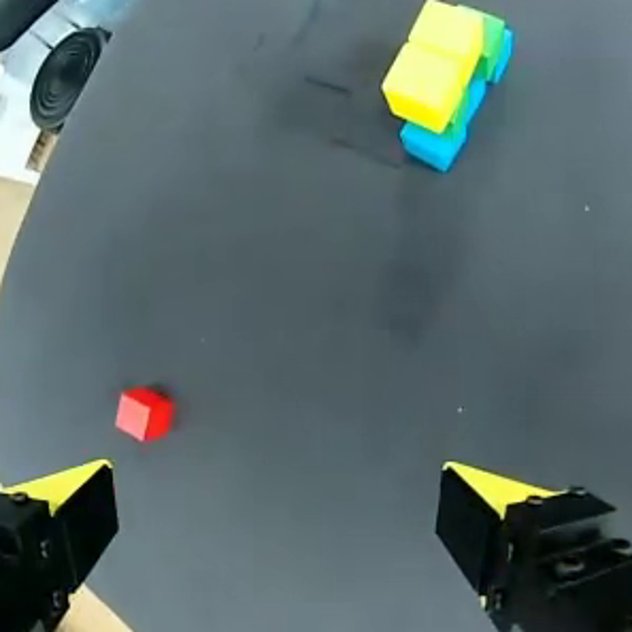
> To centre the yellow cube at [426, 81], which direction would be productive to pan, right or left?
Right.
> Imagine arms parked at each side of the frame. Which arm, left or right, would need to stretch less to reach the small red cube at [147, 411]?
Left.
> With x increasing rightward in the image, would sorting the list [the yellow cube at [426, 81], the small red cube at [147, 411]] by descending x leave it unchanged?
Yes.
> If a sensor reports each object's distance from the lens in meters, which reading would be higher, the small red cube at [147, 411] or the yellow cube at [426, 81]?
The small red cube.
